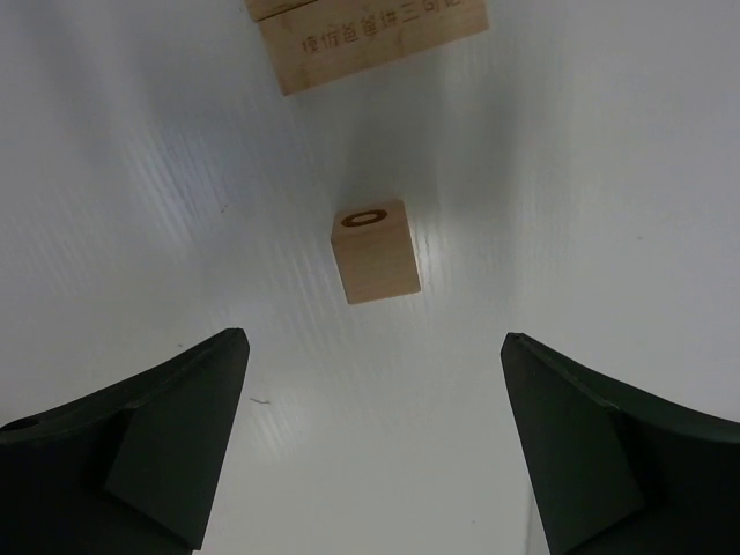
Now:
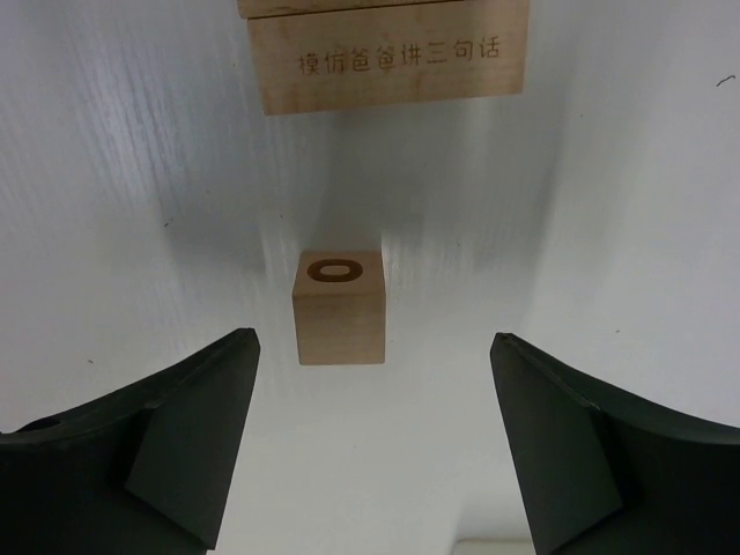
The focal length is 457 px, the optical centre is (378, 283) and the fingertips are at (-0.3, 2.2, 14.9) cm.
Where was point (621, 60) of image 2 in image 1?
out of view
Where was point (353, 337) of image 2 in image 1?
[389, 270]
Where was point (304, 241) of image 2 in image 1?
[336, 200]
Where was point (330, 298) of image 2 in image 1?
[362, 237]
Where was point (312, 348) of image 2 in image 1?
[357, 287]
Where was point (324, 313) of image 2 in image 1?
[360, 253]
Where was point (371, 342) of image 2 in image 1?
[406, 272]
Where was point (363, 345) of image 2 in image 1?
[399, 276]
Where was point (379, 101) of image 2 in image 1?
[372, 62]
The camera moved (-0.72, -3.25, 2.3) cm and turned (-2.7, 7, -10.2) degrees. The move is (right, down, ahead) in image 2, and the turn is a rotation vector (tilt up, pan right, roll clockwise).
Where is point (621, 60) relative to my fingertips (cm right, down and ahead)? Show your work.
Match in image 1: out of view, so can't triangulate
Depth ≈ 13.9 cm
Right of the camera ≈ 7.5 cm
Down from the camera ≈ -6.9 cm
From the fingertips = (right, down, depth) - fingertips = (7.5, -6.9, 13.9) - (-0.3, 2.2, 14.9) = (7.8, -9.1, -1.0) cm
Between the fingers? no
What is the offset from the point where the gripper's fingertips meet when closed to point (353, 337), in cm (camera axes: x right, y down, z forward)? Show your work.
Match in image 1: (389, 270)
Lens distortion: small
With the camera's turn undone = (389, 270) rotated by (2.7, -7, 10.2) degrees = (337, 246)
Parallax in y = 246 - 337 = -91 px
Pixels from centre = 246 - 283 = -37 px
Depth = (focal length · move down - pixels from centre · move ahead) / parallax = (457 · (-3.25) - (-37) · 2.3) / (-91) = (-1485.25 - (-85.1)) / (-91) = -1400.15 / (-91) = 15.4 cm
Right of the camera = (x - centre x) · depth / focal length = (353 - 378) · 15.4 / 457 = -0.8 cm
Down from the camera = (y - centre y) · depth / focal length = (337 - 283) · 15.4 / 457 = 1.8 cm
From the fingertips = (right, down, depth) - fingertips = (-0.8, 1.8, 15.4) - (-0.3, 2.2, 14.9) = (-0.5, -0.4, 0.5) cm
Between the fingers? maybe
